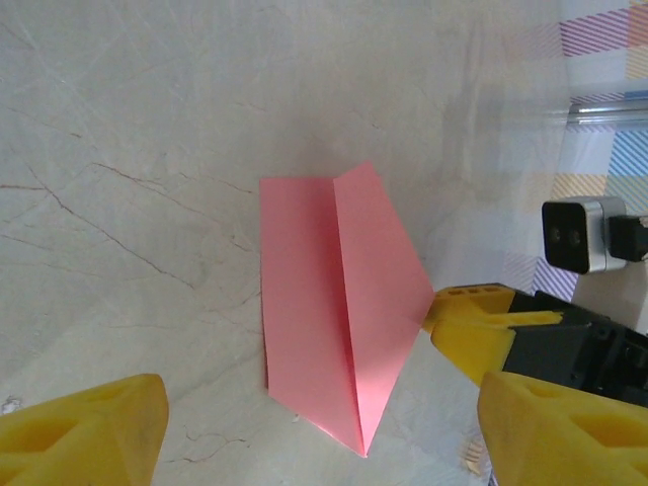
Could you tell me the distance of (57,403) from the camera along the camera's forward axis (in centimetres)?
7.5

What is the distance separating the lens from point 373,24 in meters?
0.216

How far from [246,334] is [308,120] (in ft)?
0.336

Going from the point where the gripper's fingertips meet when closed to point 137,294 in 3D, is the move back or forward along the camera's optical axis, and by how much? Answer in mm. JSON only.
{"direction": "forward", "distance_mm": 41}

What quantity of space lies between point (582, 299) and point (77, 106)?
11.06 inches

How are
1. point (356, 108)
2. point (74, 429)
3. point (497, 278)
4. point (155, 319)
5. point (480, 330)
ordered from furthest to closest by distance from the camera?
point (497, 278) → point (356, 108) → point (480, 330) → point (155, 319) → point (74, 429)

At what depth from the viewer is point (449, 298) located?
24.3cm

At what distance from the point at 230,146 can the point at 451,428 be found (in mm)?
418

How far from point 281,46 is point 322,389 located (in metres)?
0.176

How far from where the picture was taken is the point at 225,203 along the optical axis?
0.157m

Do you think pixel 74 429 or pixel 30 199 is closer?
pixel 74 429

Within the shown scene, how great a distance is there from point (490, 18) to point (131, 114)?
13.94 inches

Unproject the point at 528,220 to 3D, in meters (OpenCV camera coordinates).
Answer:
(0.315, -0.036, 0.594)

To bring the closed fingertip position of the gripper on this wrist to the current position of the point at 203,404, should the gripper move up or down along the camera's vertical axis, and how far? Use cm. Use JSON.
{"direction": "down", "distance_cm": 3.1}

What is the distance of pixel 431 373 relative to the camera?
1.201 ft

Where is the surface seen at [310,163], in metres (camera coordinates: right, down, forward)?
(-0.004, -0.039, 0.193)

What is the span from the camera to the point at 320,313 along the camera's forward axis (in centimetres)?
21.5

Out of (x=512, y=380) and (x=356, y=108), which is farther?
(x=356, y=108)

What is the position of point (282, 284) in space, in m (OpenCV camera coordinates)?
(-0.017, 0.019, 0.191)

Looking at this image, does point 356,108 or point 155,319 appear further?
point 356,108

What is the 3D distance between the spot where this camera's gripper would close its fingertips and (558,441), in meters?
0.048

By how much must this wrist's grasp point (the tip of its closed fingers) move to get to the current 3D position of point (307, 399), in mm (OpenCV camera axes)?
(-7, 49, 122)

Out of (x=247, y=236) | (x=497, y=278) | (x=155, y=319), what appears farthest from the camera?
(x=497, y=278)

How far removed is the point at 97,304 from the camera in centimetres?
12.4

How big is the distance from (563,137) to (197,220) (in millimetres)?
797

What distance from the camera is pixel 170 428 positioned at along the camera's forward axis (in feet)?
0.499

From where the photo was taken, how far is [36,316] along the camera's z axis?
11.2 centimetres
